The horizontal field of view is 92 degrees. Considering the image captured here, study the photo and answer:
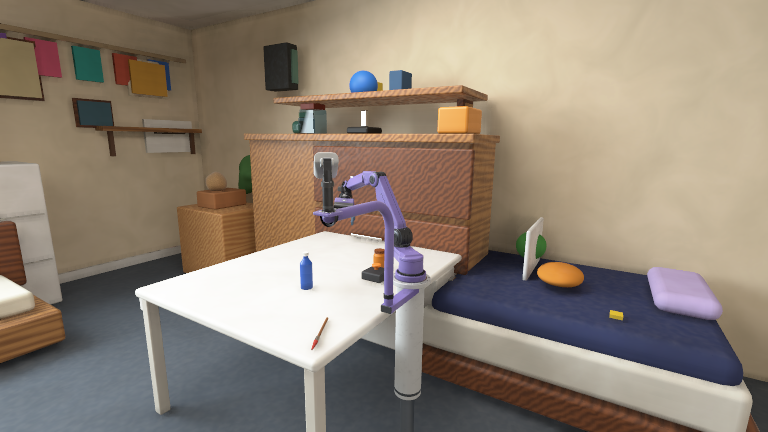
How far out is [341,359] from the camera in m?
2.64

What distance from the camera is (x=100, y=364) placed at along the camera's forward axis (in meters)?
2.55

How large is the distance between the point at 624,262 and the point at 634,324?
0.96 metres

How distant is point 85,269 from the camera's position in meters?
4.13

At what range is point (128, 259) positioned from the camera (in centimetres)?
449.3

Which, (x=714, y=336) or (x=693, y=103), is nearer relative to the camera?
(x=714, y=336)

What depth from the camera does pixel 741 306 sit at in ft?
8.03

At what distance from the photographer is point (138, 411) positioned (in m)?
2.12

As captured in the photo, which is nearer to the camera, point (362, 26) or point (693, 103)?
point (693, 103)

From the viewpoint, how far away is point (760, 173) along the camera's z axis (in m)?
2.29

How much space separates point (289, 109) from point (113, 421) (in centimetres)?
321.1

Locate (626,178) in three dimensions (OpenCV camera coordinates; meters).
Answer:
(1.737, -0.269, 2.658)

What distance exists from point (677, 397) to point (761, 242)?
137.2 centimetres

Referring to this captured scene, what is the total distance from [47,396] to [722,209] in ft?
14.37

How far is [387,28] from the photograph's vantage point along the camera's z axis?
11.221 ft

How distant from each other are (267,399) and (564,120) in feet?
9.22

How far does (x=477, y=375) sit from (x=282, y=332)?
4.155 feet

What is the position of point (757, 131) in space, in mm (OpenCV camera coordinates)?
(2286, -517, 2270)

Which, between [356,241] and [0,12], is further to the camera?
[0,12]

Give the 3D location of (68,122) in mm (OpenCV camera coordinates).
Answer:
(-3303, -979, 3883)

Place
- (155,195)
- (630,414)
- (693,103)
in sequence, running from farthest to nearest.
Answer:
(155,195), (693,103), (630,414)

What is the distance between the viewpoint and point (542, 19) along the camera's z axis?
276.4cm

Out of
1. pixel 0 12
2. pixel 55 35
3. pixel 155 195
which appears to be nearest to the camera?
pixel 0 12
